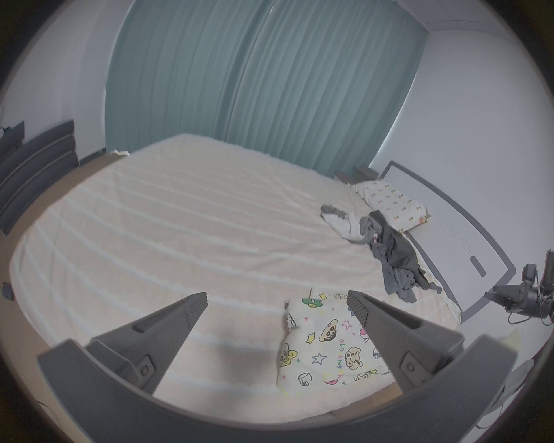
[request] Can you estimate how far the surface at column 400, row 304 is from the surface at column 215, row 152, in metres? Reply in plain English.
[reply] As the crow flies, the surface at column 215, row 152 to the surface at column 400, row 304 is 1.244 metres.
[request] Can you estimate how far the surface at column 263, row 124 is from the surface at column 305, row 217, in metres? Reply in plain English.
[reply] As the crow flies, the surface at column 305, row 217 to the surface at column 263, row 124 is 1.172 metres.
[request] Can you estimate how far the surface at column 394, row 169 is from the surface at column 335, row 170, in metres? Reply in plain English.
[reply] As the crow flies, the surface at column 335, row 170 to the surface at column 394, row 169 is 0.692 metres.
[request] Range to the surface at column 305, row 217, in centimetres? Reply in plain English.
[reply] The surface at column 305, row 217 sits 62.1 centimetres from the camera.
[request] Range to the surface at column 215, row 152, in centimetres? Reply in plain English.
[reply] The distance between the lens and the surface at column 215, row 152 is 89.4 centimetres.
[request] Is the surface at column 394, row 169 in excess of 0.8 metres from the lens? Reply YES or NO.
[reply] YES
